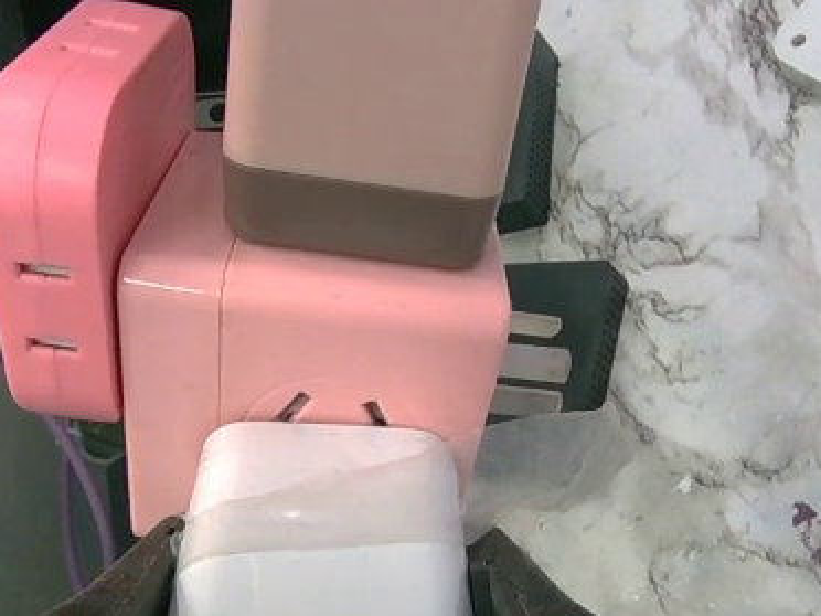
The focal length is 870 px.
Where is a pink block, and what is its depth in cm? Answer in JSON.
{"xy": [89, 115], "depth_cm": 11.7}
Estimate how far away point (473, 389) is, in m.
0.14
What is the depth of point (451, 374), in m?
0.14
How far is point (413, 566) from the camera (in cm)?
11.8
